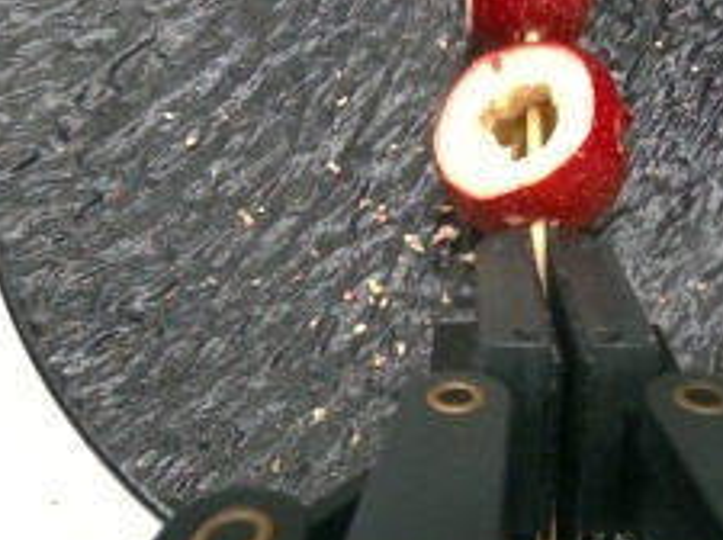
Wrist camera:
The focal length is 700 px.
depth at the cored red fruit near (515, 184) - 96 mm
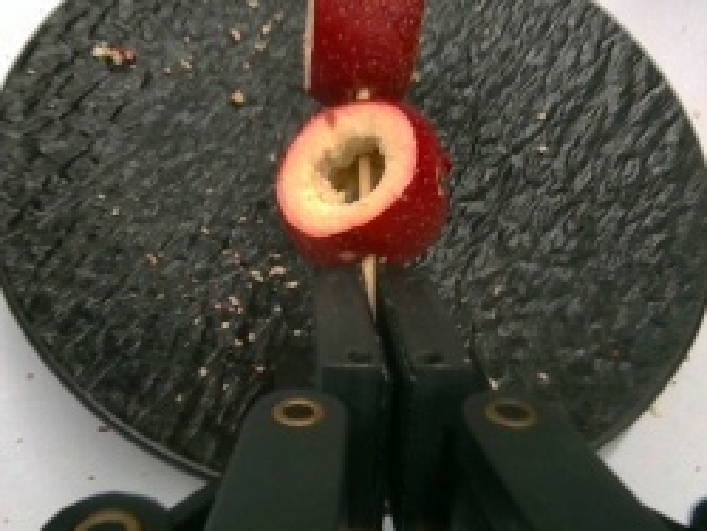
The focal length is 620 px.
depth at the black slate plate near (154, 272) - 164 mm
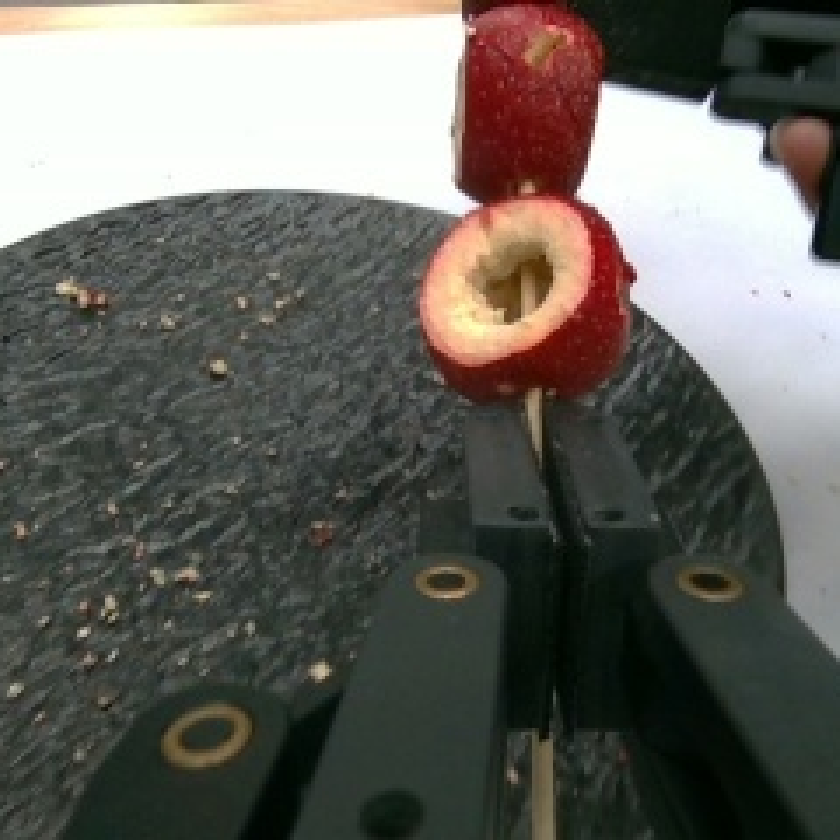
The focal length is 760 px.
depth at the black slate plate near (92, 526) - 157 mm
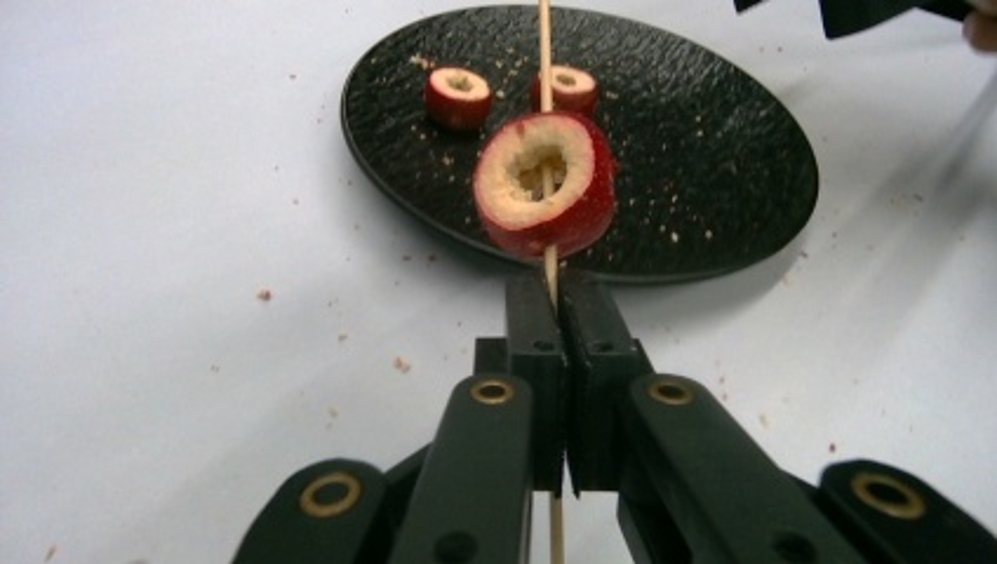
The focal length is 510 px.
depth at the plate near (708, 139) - 243 mm
